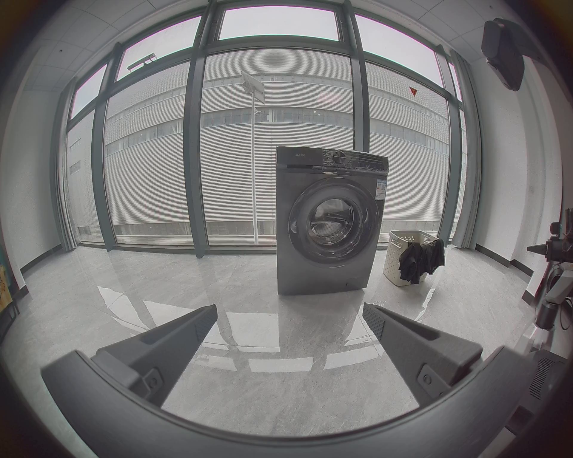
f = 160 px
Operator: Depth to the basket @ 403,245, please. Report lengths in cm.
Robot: 85.9 cm
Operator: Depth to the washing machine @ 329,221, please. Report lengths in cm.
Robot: 84.6 cm
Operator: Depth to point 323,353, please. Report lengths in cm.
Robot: 54.8 cm
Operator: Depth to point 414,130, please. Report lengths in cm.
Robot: 117.9 cm
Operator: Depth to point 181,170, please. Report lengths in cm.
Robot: 123.0 cm
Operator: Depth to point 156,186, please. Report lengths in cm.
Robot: 125.1 cm
